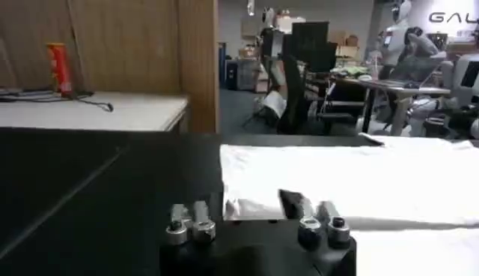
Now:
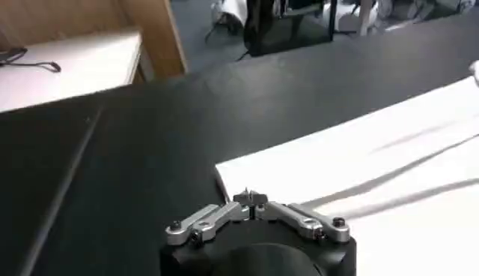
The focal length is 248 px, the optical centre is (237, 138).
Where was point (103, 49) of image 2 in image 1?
[153, 104]
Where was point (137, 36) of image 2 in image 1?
[184, 101]
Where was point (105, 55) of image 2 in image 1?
[153, 108]
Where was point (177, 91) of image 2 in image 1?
[203, 143]
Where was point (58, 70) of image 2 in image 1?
[111, 110]
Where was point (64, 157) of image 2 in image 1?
[84, 170]
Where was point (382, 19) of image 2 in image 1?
hidden
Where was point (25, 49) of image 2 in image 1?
[92, 93]
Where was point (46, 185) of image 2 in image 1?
[57, 187]
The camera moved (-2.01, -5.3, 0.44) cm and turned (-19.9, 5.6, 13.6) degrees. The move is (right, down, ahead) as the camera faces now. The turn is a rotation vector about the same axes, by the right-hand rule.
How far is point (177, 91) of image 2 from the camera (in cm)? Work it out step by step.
Same point in image 1: (203, 143)
Lens distortion: small
With the camera's turn undone = (203, 143) rotated by (19.9, -5.6, -13.6) degrees = (167, 66)
Parallax in y = 66 - 91 = -25 px
Pixels from centre = 66 - 138 = -72 px
Depth = (focal length * move down - pixels from centre * move ahead) / parallax = (248 * (-5.3) - (-72) * 0.44) / (-25) = (-1314.4 - (-31.68)) / (-25) = -1282.72 / (-25) = 51.3 cm
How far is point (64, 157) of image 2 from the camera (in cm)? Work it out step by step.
Same point in image 1: (84, 170)
Lens distortion: small
With the camera's turn undone = (84, 170) rotated by (19.9, -5.6, -13.6) degrees = (53, 124)
Parallax in y = 124 - 157 = -33 px
Pixels from centre = 124 - 138 = -14 px
Depth = (focal length * move down - pixels from centre * move ahead) / parallax = (248 * (-5.3) - (-14) * 0.44) / (-33) = (-1314.4 - (-6.16)) / (-33) = -1308.24 / (-33) = 39.6 cm
